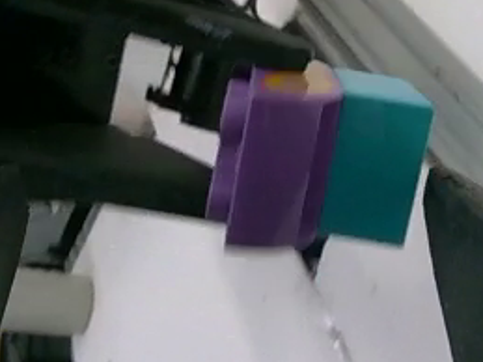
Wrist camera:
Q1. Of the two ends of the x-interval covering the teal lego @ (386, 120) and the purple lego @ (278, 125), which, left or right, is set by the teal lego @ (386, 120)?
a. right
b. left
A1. a.

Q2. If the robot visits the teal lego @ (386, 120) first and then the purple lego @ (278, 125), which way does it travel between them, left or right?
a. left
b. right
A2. a.

